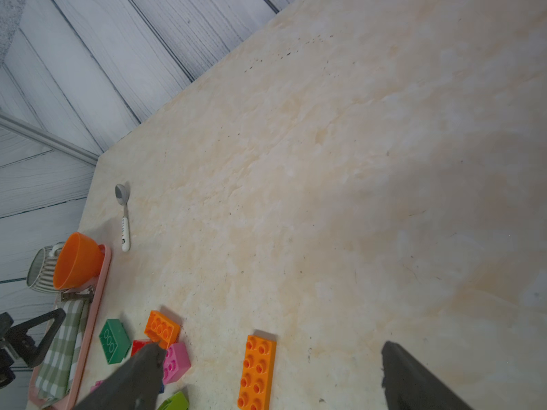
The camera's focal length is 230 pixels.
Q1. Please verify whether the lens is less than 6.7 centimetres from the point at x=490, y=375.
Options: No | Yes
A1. No

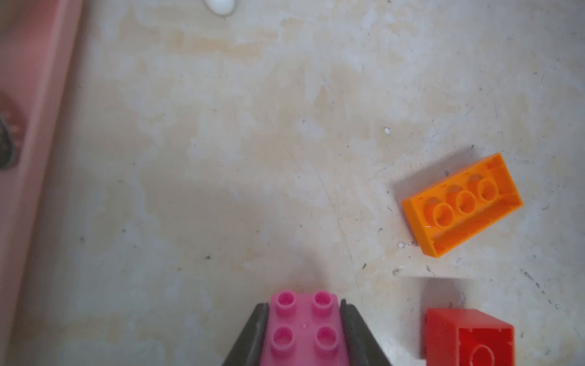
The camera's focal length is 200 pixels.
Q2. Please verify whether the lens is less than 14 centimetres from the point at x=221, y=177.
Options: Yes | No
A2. Yes

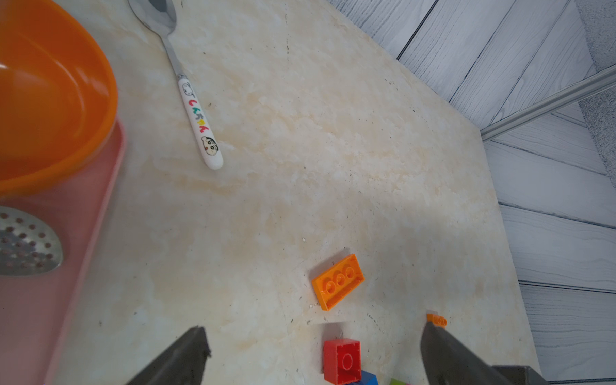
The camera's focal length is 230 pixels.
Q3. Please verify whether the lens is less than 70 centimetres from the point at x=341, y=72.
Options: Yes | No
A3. Yes

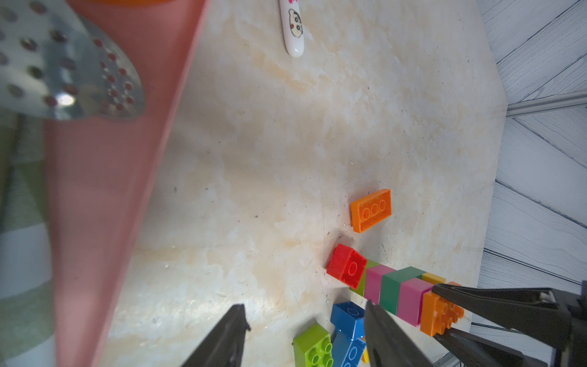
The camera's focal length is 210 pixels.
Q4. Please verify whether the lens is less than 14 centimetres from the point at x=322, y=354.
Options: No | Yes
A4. No

